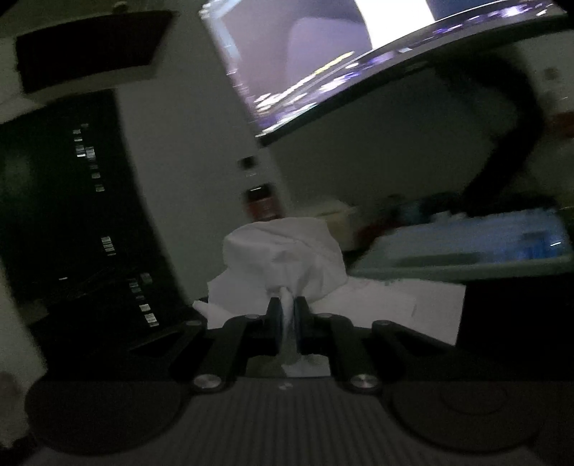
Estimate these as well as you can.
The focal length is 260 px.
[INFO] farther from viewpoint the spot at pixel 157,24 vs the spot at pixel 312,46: The spot at pixel 157,24.
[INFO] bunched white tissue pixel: 283,251
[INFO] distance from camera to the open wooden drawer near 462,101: Not in the image.
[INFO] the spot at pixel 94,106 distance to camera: 103 centimetres.
